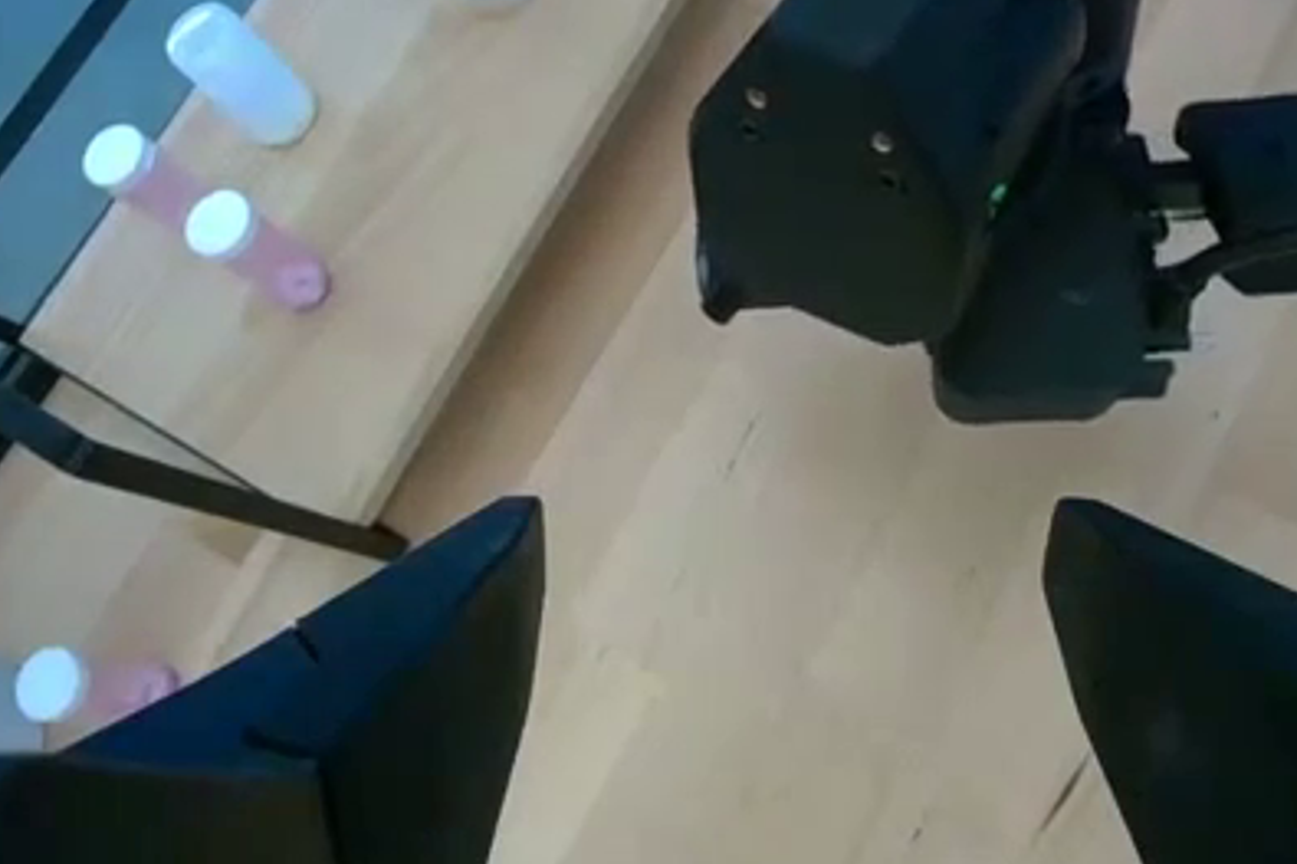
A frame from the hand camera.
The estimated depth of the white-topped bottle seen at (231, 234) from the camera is 15.4 inches.
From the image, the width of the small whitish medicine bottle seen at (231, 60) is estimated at 1.3 inches.
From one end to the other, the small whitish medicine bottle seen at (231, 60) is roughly 2.6 inches.
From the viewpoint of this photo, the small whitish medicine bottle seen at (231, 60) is 17.0 inches away.
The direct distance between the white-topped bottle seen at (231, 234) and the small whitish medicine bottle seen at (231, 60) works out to 3.5 inches.
